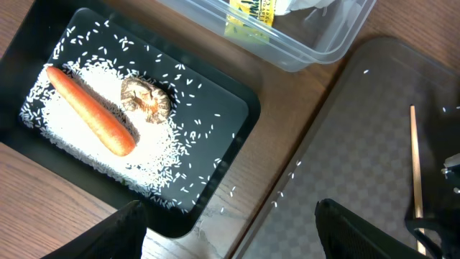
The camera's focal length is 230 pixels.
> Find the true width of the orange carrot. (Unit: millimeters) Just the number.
24
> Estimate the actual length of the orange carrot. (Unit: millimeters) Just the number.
139
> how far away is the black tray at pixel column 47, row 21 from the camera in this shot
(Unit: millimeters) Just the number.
268
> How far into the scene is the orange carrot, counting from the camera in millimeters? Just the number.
261
